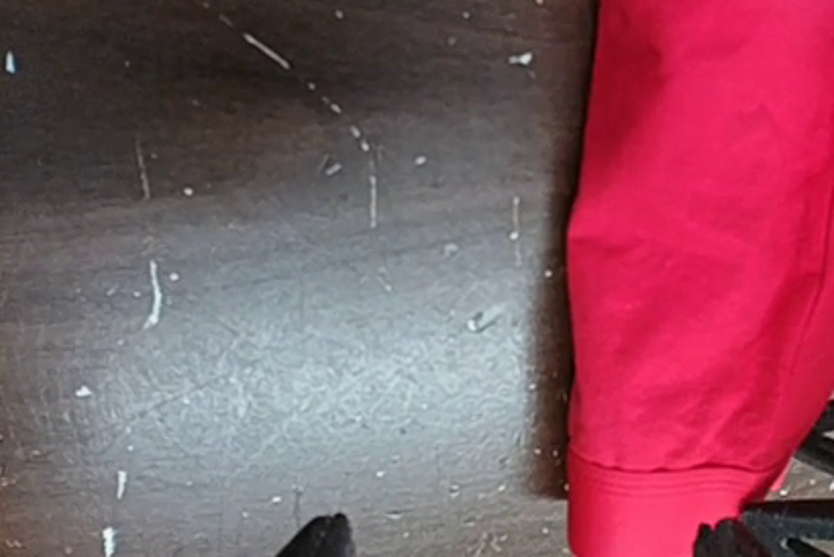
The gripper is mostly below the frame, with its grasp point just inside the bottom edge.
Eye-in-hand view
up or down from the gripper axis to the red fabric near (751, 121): up
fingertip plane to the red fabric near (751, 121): 3.7 in
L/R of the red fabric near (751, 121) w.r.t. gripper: right
